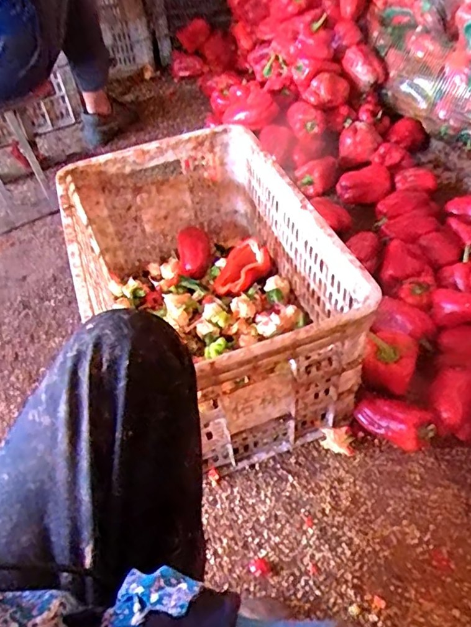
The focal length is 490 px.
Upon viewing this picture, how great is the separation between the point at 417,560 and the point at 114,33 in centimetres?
165.7

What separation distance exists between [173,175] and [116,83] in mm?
927

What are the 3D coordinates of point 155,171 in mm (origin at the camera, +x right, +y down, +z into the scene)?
(-152, -270, 931)

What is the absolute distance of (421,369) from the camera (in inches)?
31.70

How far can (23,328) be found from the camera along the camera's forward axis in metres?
1.031

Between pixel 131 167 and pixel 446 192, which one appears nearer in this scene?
pixel 131 167

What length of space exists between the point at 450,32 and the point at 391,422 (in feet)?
2.951

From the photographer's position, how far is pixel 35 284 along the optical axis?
1.101 metres

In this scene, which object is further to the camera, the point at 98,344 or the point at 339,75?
the point at 339,75

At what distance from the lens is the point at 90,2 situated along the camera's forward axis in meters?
1.449

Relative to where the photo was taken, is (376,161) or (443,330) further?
(376,161)

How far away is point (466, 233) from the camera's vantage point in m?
0.994

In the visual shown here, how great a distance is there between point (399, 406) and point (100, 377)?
530 millimetres

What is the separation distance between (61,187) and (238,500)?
569 millimetres

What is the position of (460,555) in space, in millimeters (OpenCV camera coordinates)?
(302, 325, 657)

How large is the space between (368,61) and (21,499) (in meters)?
1.282

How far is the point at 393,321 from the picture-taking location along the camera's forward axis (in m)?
0.833

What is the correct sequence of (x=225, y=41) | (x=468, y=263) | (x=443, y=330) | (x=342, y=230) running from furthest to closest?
(x=225, y=41), (x=342, y=230), (x=468, y=263), (x=443, y=330)

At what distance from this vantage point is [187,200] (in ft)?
3.354

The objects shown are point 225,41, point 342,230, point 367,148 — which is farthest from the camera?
point 225,41

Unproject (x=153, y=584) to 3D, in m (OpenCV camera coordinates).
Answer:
(-0.056, 0.187, 0.338)

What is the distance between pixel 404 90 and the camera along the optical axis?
121.0 centimetres

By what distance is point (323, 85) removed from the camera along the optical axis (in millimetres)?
1234
